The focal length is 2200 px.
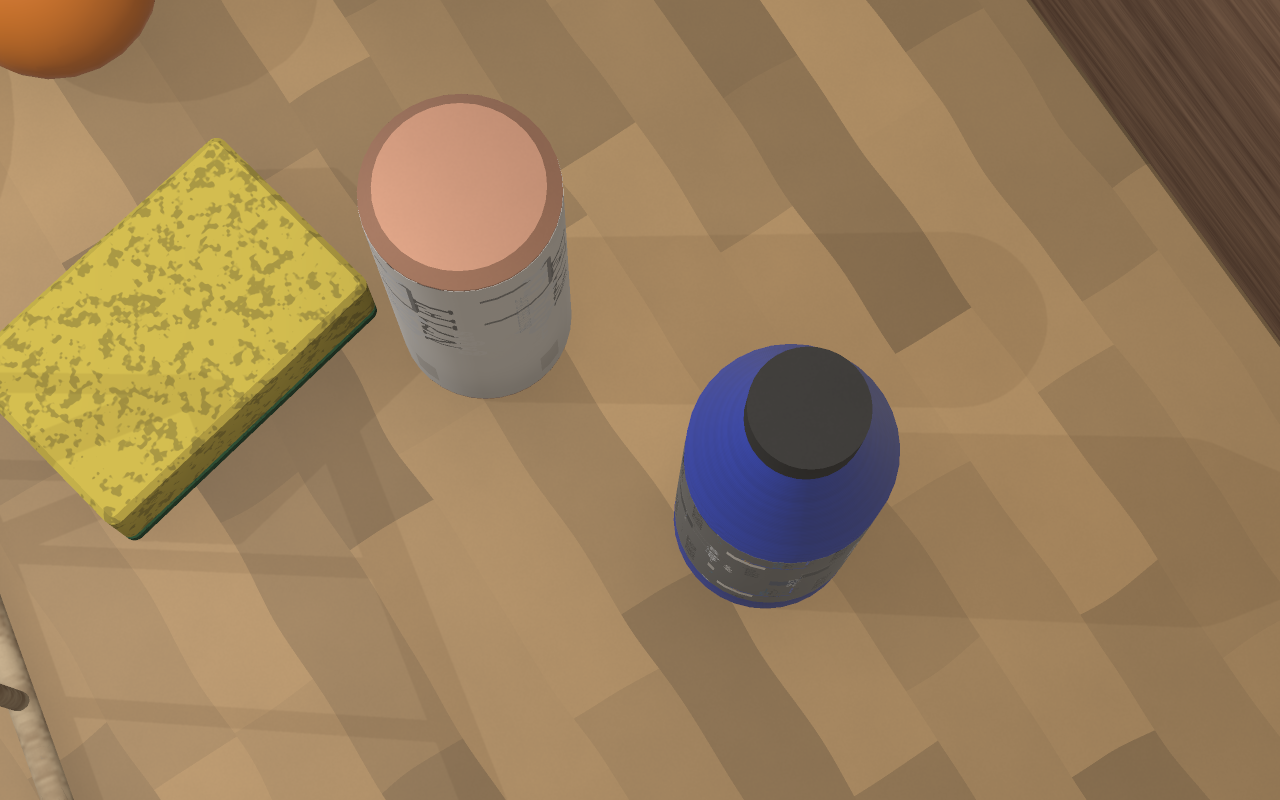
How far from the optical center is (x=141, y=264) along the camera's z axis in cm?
66.2

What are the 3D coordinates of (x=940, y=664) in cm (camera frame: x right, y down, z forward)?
(9.2, 8.1, 67.2)

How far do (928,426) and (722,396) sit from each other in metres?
0.144

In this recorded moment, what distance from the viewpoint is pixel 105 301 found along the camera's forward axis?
65.9cm

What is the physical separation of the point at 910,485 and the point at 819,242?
0.083m

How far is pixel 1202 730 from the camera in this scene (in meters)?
0.668

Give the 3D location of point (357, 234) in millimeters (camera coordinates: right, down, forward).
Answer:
(-90, -52, 699)

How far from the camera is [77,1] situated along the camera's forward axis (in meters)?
0.658

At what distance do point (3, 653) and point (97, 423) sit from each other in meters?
0.075

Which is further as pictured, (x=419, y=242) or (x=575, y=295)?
(x=575, y=295)

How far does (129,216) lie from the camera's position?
0.666 meters

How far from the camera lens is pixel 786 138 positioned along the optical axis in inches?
27.86

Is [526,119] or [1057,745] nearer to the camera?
[526,119]

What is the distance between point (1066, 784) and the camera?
2.179 ft

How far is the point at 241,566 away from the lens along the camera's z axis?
0.675 m

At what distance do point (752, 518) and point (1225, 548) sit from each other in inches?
7.73

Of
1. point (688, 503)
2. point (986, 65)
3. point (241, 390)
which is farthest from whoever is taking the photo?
point (986, 65)
